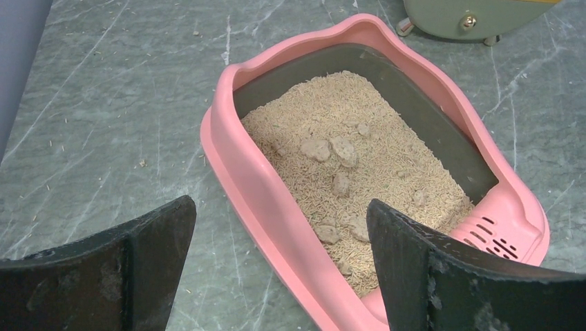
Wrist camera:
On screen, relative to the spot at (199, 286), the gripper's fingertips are higher.
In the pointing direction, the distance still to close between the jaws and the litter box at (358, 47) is 11.5 inches.
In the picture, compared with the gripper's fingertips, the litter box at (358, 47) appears higher.
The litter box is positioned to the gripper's right.
